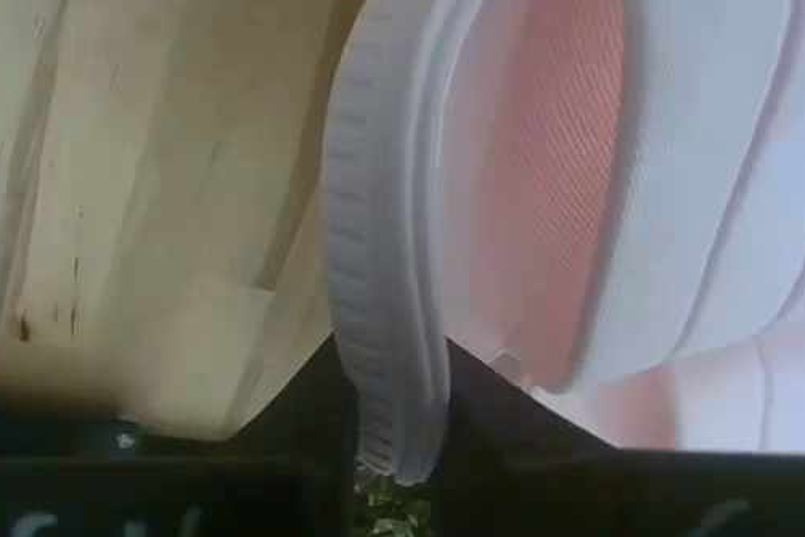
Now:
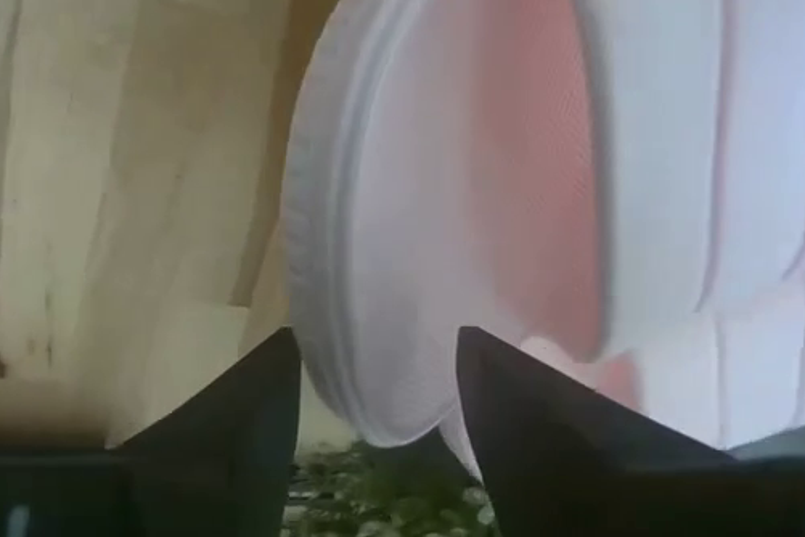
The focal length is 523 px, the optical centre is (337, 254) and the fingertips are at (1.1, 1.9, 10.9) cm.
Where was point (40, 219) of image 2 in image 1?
[75, 188]
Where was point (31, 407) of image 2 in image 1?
[52, 372]
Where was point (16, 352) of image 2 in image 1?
[41, 317]
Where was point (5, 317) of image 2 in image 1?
[33, 282]
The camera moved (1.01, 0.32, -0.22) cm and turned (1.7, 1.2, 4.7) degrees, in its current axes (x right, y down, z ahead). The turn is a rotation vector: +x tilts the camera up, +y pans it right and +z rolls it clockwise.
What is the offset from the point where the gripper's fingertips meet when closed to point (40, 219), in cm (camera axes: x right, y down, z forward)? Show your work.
Same point in image 1: (75, 188)
Lens distortion: small
With the camera's turn undone = (75, 188) rotated by (-1.7, -1.2, -4.7) degrees = (58, 225)
Shift in x = 58 - 40 = 18 px
Pixels from centre = 58 - 337 = -279 px
Depth = (focal length * move right - pixels from centre * move ahead) / shift = (523 * 1.01 - (-279) * (-0.22)) / 18 = (528.23 - 61.38) / 18 = 466.85 / 18 = 25.9 cm
Right of the camera = (x - centre x) * depth / focal length = (40 - 337) * 25.9 / 523 = -14.7 cm
Down from the camera = (y - centre y) * depth / focal length = (219 - 254) * 25.9 / 523 = -1.7 cm
From the fingertips = (right, down, depth) - fingertips = (-14.7, -1.7, 25.9) - (1.1, 1.9, 10.9) = (-15.8, -3.6, 15.0) cm
Between the fingers? no
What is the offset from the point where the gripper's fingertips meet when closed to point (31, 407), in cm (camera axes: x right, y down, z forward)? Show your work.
Same point in image 1: (52, 372)
Lens distortion: small
With the camera's turn undone = (52, 372) rotated by (-1.7, -1.2, -4.7) degrees = (47, 414)
Shift in x = 47 - 31 = 16 px
Pixels from centre = 47 - 337 = -290 px
Depth = (focal length * move right - pixels from centre * move ahead) / shift = (523 * 1.01 - (-290) * (-0.22)) / 16 = (528.23 - 63.8) / 16 = 464.43 / 16 = 29.0 cm
Right of the camera: about -17.1 cm
Down from the camera: about 8.6 cm
From the fingertips = (right, down, depth) - fingertips = (-17.1, 8.6, 29.0) - (1.1, 1.9, 10.9) = (-18.2, 6.7, 18.1) cm
Between the fingers? no
